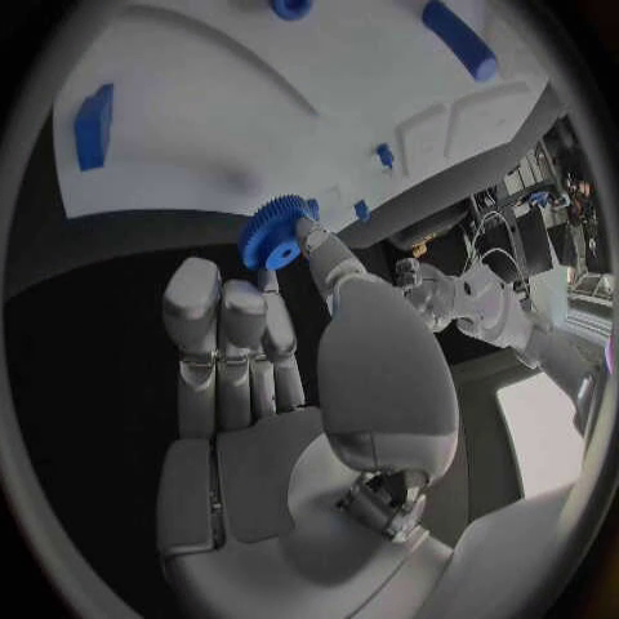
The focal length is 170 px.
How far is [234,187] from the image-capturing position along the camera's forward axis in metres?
0.126

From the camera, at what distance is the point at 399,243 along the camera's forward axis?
1197 mm

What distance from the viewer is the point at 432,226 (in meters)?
1.043

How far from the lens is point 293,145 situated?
0.361 ft

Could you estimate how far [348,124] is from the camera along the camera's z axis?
0.341ft

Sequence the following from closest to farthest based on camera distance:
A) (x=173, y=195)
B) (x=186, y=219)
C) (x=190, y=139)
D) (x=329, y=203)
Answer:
(x=190, y=139), (x=173, y=195), (x=186, y=219), (x=329, y=203)

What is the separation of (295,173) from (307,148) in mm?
26

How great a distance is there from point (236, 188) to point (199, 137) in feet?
0.189

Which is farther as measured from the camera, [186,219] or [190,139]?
[186,219]

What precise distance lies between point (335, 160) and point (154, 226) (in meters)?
0.179

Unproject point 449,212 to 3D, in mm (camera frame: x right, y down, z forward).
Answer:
(1036, -557, 913)

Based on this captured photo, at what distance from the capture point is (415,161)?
16.1 cm

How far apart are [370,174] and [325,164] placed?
76 mm

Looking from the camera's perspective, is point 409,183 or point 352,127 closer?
point 352,127

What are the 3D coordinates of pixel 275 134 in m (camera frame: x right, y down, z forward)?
(-0.020, -0.096, 0.096)

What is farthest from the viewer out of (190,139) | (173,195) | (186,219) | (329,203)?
(329,203)

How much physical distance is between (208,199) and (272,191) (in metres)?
0.062

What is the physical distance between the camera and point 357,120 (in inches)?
3.99

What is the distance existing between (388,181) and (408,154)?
6.6 centimetres

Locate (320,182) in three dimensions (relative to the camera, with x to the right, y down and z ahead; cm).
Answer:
(1.7, -11.0, 16.9)

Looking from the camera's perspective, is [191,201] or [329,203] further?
[329,203]

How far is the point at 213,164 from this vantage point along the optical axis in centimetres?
9.5

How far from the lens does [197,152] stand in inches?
3.17
